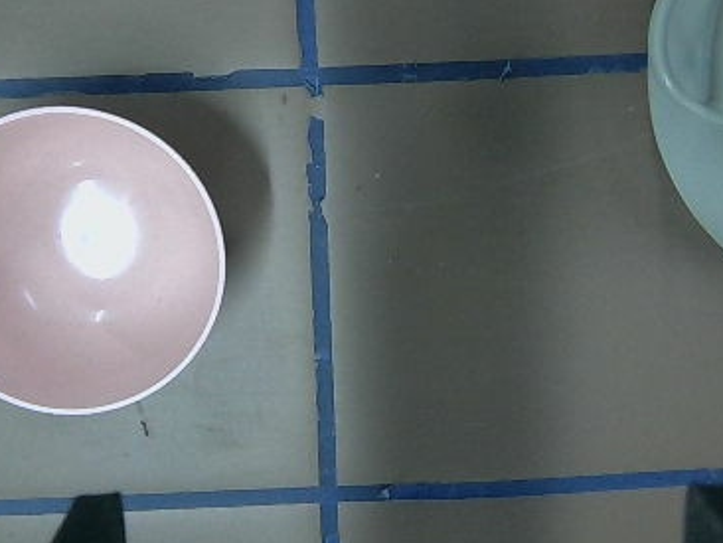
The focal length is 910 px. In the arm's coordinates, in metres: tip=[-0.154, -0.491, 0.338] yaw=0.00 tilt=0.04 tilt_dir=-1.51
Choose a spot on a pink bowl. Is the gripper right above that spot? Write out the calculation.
Pink bowl: pixel (70, 251)
Where the gripper would land: (348, 204)
Error right in the picture ≈ -0.150 m
Error up in the picture ≈ -0.023 m
Picture right, in the arm's axes = (cos(yaw), sin(yaw)) = (cos(0.00), sin(0.00)) = (1.000, 0.000)
Picture up, in the arm's axes = (-sin(yaw), cos(yaw)) = (0.000, 1.000)
Move = error right × picture right + error up × picture up = -0.150 × (1.000, 0.000) + (-0.023) × (0.000, 1.000) = (-0.150, -0.023) m
New position = tip + move = (-0.154, -0.491) + (-0.150, -0.023) = (-0.304, -0.514) m
Distance to move = √((-0.150)² + (-0.023)²) = 0.152 m
Lined up (within 0.02 m)? 0.152 ≥ 0.02, so no
